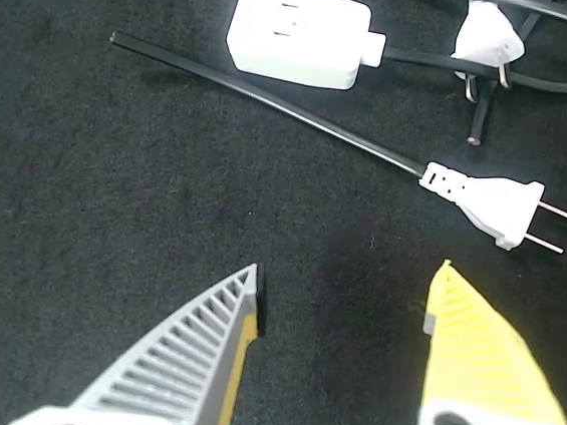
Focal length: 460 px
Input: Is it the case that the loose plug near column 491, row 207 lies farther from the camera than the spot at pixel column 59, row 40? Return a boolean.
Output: False
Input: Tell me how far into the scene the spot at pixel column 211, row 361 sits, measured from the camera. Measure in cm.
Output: Around 9.2 centimetres
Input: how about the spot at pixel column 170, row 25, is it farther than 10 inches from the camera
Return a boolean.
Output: False
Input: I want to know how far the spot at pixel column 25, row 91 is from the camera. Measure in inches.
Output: Around 7.4 inches
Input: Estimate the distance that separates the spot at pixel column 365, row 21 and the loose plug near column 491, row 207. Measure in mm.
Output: Around 79 millimetres
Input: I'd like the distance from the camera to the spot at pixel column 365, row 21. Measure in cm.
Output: Around 16.4 centimetres
